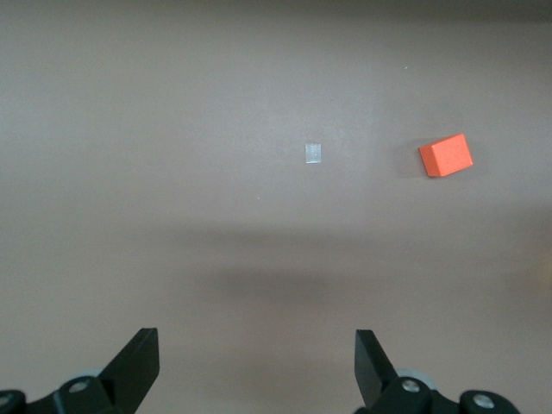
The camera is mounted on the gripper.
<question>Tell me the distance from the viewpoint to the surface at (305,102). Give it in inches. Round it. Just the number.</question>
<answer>20</answer>
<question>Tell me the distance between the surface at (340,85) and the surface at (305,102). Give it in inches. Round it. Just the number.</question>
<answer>2</answer>
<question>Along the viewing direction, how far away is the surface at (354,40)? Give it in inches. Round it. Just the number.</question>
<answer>20</answer>
